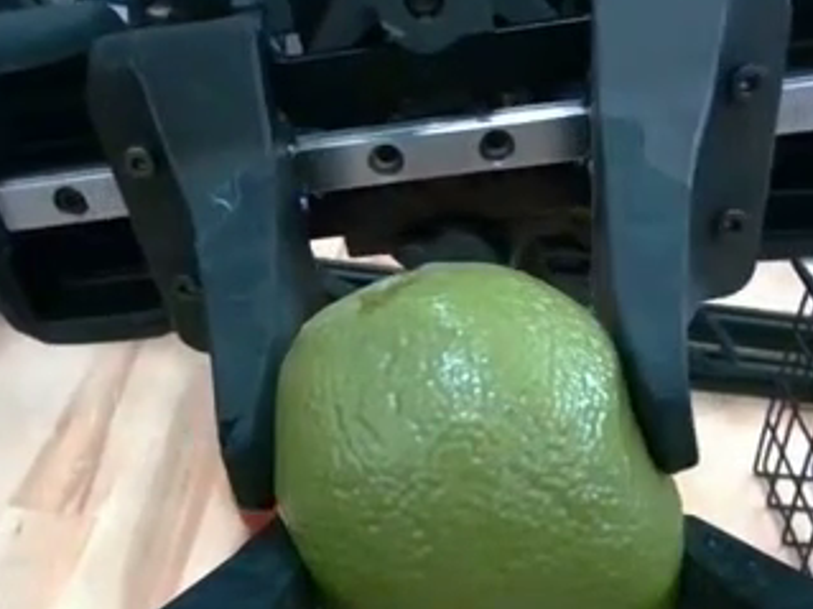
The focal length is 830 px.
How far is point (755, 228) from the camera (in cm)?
14.0
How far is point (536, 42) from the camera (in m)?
0.139
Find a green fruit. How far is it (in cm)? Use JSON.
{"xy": [480, 508], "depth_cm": 7.9}
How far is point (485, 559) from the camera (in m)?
0.080
